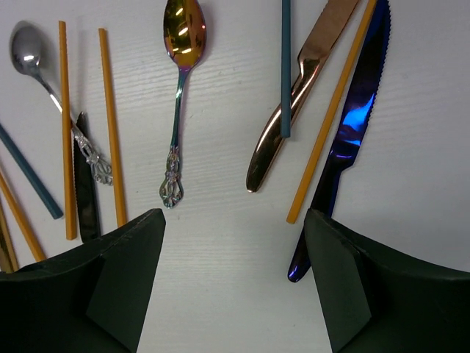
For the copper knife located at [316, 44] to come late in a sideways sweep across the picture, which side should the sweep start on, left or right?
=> left
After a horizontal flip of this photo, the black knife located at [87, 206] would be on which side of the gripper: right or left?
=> right
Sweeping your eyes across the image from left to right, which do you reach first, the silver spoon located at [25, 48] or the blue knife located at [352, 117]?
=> the silver spoon
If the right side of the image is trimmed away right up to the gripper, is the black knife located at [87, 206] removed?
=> no
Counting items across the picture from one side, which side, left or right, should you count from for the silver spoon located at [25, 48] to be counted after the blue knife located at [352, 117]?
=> right
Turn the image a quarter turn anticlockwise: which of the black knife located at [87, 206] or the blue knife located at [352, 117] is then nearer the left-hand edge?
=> the blue knife
